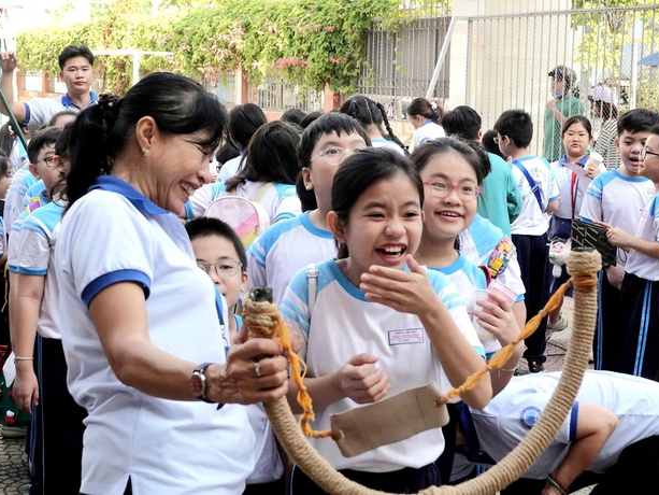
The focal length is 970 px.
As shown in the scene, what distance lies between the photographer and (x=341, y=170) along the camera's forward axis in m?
2.49

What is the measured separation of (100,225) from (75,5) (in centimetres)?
3429

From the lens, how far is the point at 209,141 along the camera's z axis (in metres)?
2.07

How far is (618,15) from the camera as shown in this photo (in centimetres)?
1026

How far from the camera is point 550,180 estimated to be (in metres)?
7.46

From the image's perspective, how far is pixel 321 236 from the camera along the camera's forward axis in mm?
3308

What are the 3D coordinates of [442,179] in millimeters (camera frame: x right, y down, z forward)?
(370, -224, 3175)

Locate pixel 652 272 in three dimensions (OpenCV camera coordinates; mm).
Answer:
(1717, 135, 5167)

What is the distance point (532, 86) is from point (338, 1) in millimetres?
5306

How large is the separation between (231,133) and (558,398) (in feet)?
13.0

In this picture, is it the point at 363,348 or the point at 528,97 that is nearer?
the point at 363,348

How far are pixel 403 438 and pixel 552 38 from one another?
9.82 metres

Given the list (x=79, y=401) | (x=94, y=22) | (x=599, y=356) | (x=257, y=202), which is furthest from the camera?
(x=94, y=22)

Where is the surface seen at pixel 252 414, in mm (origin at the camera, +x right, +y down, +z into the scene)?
(-240, 518, 2998)

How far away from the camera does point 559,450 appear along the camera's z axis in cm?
309

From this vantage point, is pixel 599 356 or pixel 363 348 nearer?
pixel 363 348

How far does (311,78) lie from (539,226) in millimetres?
10125

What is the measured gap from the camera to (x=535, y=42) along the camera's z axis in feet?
37.7

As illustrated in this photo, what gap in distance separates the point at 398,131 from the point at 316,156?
35.2 ft

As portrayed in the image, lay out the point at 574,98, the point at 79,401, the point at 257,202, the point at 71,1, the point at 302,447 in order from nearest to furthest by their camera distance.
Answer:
the point at 302,447 → the point at 79,401 → the point at 257,202 → the point at 574,98 → the point at 71,1

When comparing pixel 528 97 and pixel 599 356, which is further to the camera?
pixel 528 97

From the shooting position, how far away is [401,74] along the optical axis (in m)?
14.5

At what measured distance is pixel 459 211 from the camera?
307 centimetres
